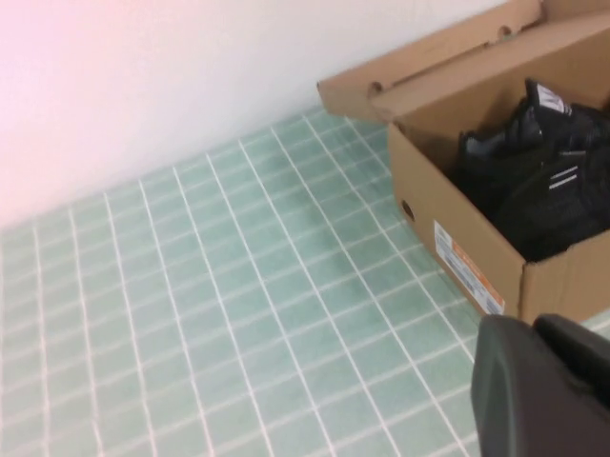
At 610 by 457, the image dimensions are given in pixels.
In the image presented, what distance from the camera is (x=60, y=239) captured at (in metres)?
0.72

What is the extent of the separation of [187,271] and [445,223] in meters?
0.29

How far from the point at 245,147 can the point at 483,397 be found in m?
0.68

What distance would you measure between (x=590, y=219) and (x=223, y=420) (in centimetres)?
35.5

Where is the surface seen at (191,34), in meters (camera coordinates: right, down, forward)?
(-0.126, -0.232, 0.663)

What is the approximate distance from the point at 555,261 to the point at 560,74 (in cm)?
27.1

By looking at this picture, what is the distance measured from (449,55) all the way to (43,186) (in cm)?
54.0

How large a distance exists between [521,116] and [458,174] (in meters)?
0.08

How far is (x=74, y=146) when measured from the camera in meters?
0.71

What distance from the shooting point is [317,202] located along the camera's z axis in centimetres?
66.0

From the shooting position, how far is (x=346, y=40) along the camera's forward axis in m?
0.73

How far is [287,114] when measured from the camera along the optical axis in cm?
77.6

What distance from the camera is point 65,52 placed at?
0.63 m

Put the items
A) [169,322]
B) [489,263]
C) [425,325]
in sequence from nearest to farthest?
1. [489,263]
2. [425,325]
3. [169,322]

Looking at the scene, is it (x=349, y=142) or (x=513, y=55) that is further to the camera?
(x=349, y=142)

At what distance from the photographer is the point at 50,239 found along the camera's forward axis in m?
0.72

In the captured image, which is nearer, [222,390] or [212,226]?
[222,390]

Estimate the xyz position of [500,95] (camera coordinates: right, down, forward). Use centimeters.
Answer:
(19.4, -13.8, 56.7)

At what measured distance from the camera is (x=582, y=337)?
99mm

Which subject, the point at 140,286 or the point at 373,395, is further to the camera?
the point at 140,286

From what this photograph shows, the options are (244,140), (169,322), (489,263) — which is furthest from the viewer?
(244,140)

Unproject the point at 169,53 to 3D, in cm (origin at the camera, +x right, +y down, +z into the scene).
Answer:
(-15.3, -21.2, 66.9)

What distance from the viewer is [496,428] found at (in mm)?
99
